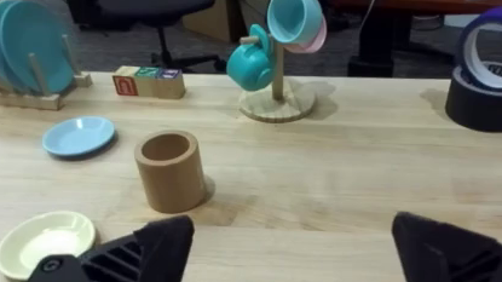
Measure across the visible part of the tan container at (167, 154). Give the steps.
Actual span ≈ 5.4 cm
Edge pixels: (142, 178), (201, 166)
Span in the image = √((201 − 142)² + (178 − 166)²) = 60 px
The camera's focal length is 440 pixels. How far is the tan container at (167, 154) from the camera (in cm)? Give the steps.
Distance from the camera = focal length × actual span / span in the image = 440 × 5.4 / 60 = 39.6 cm
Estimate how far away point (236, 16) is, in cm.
288.9
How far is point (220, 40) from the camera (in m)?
2.999
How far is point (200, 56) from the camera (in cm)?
279.2
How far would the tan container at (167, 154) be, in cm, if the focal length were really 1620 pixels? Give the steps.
Distance from the camera = focal length × actual span / span in the image = 1620 × 5.4 / 60 = 145.8 cm
